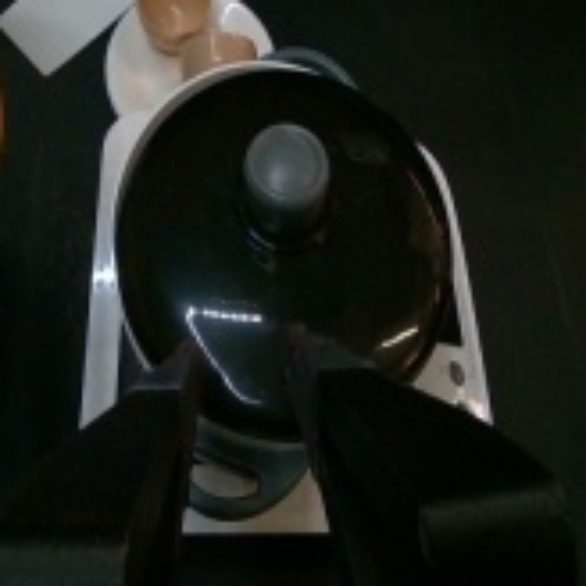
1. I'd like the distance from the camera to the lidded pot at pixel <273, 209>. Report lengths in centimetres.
16.2 cm from the camera.
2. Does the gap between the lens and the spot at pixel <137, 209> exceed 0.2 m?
no
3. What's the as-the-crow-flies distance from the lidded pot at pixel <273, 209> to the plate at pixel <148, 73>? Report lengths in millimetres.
It's about 185 mm.
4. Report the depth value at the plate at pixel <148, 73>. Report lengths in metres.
It's roughly 0.312 m from the lens.
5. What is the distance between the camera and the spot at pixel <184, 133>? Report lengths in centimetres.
18.5 cm, roughly.
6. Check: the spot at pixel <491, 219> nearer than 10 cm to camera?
no
